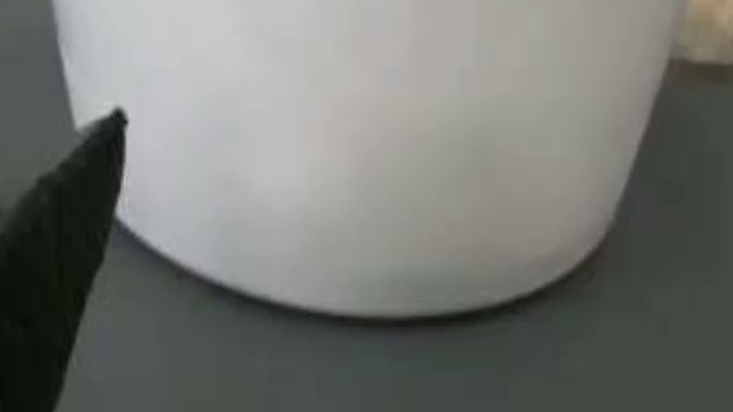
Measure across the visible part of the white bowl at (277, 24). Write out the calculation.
Physical size: about 16.5 cm
Edge pixels: (52, 2), (665, 63)
Apparent size = sqrt((665 - 52)^2 + (63 - 2)^2) = 616 px
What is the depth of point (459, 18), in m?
0.19
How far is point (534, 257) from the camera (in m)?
0.24
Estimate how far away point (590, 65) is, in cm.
21.3
